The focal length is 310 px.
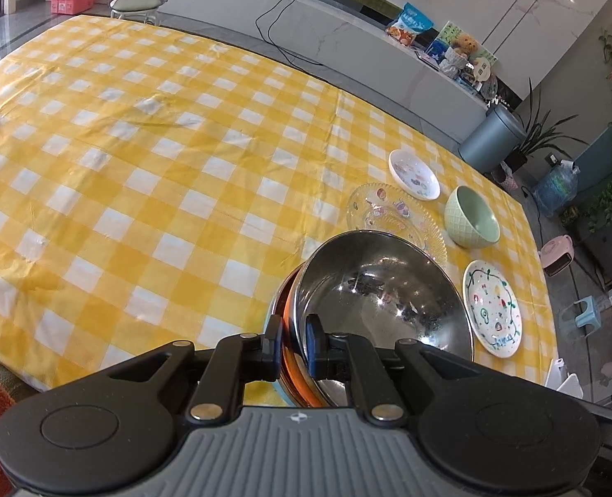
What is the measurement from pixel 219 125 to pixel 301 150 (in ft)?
0.35

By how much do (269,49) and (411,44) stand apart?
814mm

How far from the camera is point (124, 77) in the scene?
327 millimetres

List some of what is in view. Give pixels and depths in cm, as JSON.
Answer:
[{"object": "yellow checked tablecloth", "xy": [130, 146], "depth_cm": 27.8}, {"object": "steel bowl", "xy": [383, 299], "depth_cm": 20.1}]

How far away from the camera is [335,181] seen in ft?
1.21

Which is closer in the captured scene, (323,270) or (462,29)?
(323,270)

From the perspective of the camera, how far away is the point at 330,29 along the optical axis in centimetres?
129.3

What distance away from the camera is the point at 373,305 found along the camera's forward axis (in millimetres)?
198

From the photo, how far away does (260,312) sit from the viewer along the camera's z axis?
0.822 feet

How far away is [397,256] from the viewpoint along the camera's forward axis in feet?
0.66

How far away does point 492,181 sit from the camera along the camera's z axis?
61.25 inches

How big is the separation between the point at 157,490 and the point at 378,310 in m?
0.18

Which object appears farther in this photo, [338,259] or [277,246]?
[277,246]

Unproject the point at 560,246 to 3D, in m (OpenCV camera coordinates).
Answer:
(1.425, -0.014, 1.289)

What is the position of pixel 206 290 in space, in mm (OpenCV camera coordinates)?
(-81, 34, 241)

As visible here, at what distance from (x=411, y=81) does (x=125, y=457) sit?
180.2 cm

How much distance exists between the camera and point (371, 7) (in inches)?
52.46

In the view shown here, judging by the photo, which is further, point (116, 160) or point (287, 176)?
point (287, 176)
